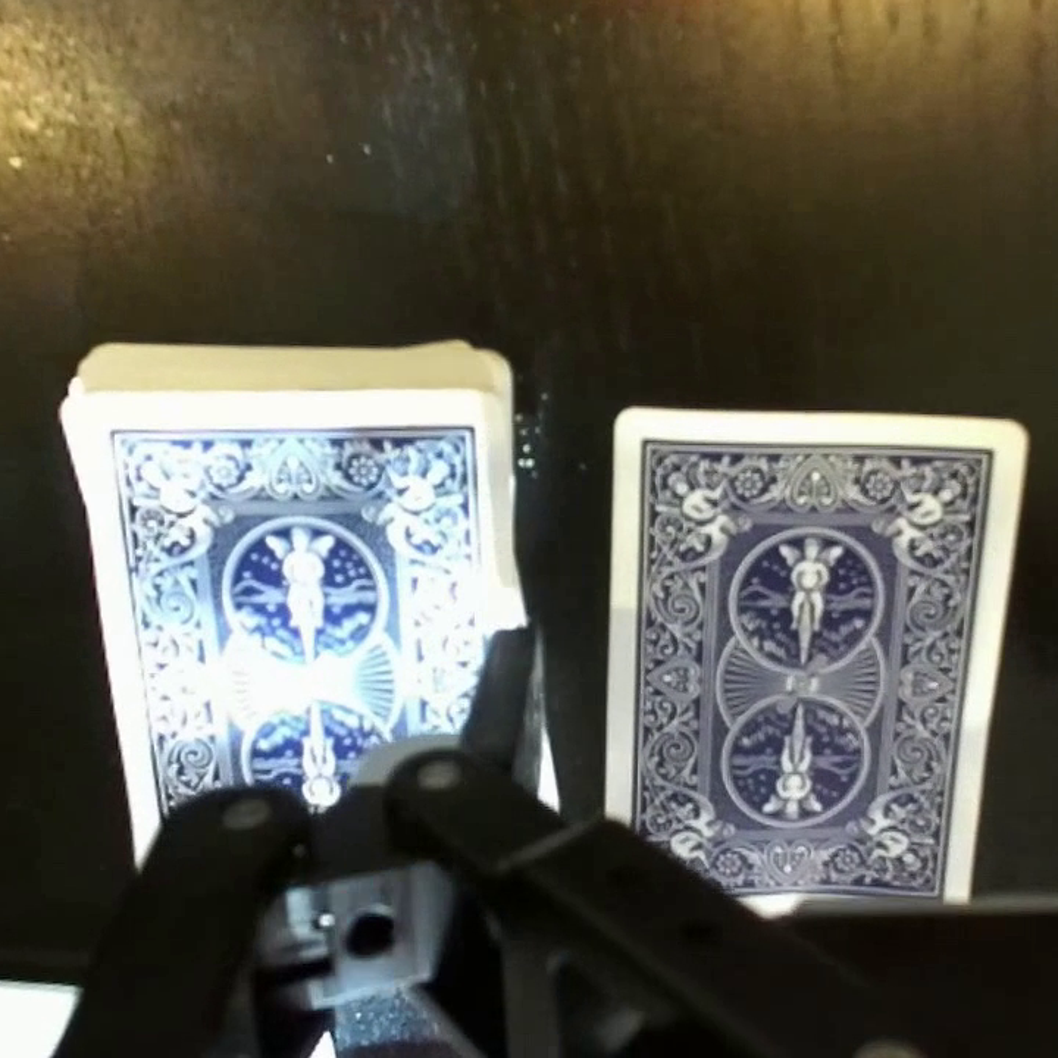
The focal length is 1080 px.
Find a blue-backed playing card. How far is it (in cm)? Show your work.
Location: (814, 526)
Edge pixels: (611, 650), (997, 661)
Apparent size = √((997 - 611)² + (661 - 650)²) = 386 px
Real size ≈ 6.4 cm
Distance = focal length × real size / apparent size = 1080 × 6.4 / 386 = 17.9 cm
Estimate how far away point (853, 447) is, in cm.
16.9
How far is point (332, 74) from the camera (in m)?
0.156
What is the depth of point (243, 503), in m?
0.164
